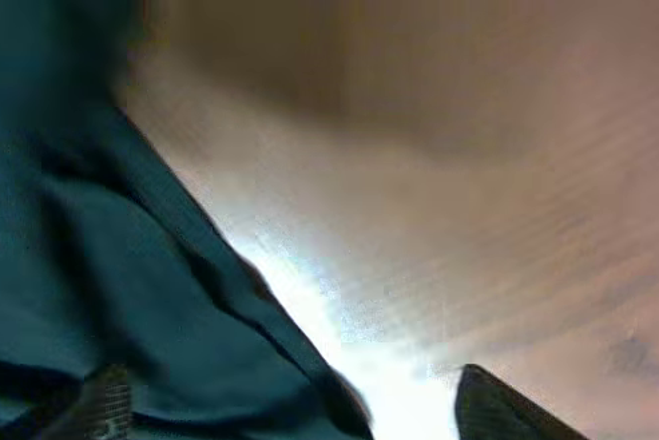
Give me the side offset to the shirt at column 205, row 349, measured from the fingertips.
A. right by 37mm B. left by 37mm
B
Would a 30mm advance of the TCP along its approach vector fall short of the shirt at column 205, row 349?
A. No B. Yes
B
